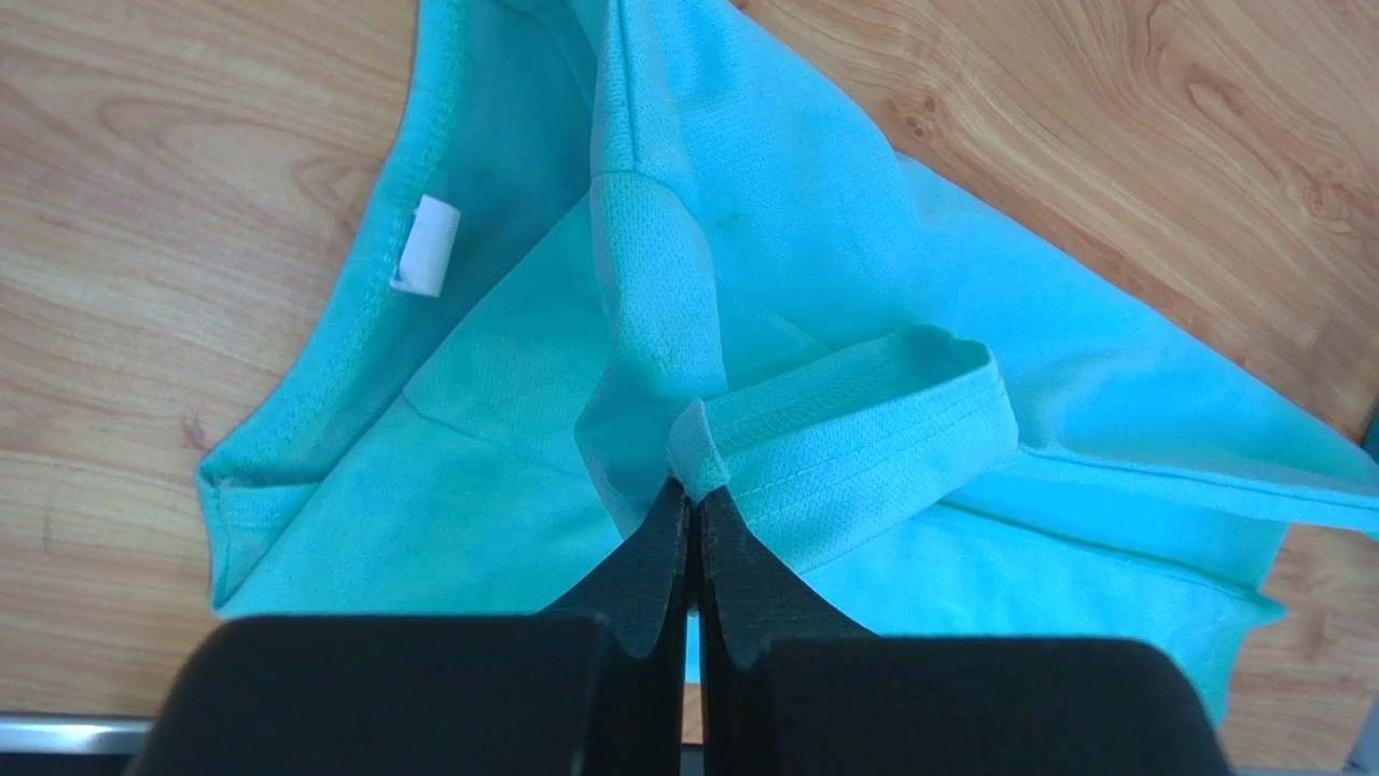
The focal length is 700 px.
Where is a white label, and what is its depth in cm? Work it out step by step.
Pixel: (423, 246)
Edge pixels: (412, 293), (445, 203)
Apparent size = sqrt((445 - 412)^2 + (293 - 203)^2) = 96 px
Actual size: about 2.7 cm
Distance = focal length * actual size / apparent size = 700 * 2.7 / 96 = 19.7 cm
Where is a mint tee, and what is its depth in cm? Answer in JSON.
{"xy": [971, 535], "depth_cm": 33.2}
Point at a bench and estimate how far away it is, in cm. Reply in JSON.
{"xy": [147, 324], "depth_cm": 18.5}
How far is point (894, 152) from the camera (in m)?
0.254
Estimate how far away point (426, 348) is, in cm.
21.6
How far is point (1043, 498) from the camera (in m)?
0.353
